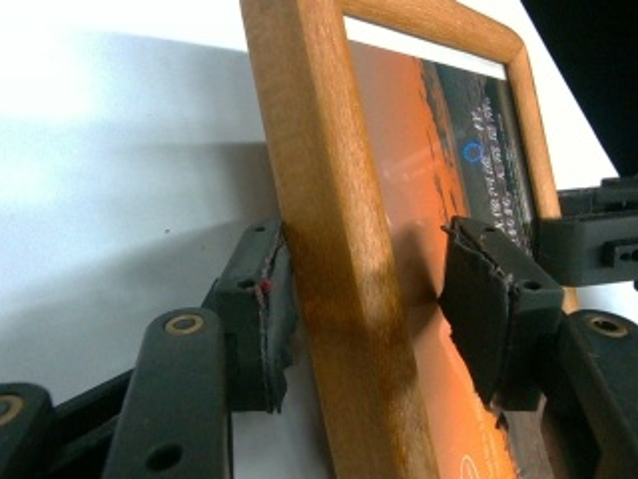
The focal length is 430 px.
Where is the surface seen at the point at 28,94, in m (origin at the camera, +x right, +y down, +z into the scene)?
(-0.070, -0.035, 0.105)

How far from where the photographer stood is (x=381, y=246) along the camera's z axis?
0.254 feet

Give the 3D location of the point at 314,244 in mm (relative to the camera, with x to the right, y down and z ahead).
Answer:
(-1, 1, 81)

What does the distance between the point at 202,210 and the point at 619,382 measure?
0.102 metres

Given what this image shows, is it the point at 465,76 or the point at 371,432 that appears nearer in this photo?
the point at 371,432

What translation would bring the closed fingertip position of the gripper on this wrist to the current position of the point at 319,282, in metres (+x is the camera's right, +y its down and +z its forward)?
(-0.012, 0.000, -0.032)

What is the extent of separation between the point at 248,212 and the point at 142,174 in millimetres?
31

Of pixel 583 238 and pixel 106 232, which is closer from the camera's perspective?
pixel 106 232

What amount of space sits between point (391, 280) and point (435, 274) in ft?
0.077

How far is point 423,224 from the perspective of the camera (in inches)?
3.83

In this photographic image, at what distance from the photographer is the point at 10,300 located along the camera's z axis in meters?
0.087

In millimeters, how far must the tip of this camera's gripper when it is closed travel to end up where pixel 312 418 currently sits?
44

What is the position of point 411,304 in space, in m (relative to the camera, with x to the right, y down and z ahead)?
(0.019, 0.014, 0.090)

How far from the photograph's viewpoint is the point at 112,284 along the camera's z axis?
10.0cm

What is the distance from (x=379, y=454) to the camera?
0.254ft

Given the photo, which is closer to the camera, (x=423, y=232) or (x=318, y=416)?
(x=423, y=232)

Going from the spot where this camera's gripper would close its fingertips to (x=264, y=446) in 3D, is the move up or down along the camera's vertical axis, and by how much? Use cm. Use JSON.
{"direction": "down", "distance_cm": 4.3}

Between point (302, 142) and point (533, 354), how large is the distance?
0.178 feet

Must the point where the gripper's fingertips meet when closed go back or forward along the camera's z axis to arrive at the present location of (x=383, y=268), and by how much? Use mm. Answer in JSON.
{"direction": "back", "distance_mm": 36}

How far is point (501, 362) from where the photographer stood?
7.3 centimetres

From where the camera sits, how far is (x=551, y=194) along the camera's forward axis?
0.160 metres

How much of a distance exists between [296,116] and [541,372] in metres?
0.061

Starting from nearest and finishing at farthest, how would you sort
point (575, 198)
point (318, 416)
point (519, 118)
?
point (318, 416)
point (519, 118)
point (575, 198)

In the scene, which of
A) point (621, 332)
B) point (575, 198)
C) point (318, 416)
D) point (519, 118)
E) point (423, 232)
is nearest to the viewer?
point (621, 332)

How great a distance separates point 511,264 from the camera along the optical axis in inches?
2.96

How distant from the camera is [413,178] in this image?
97 millimetres
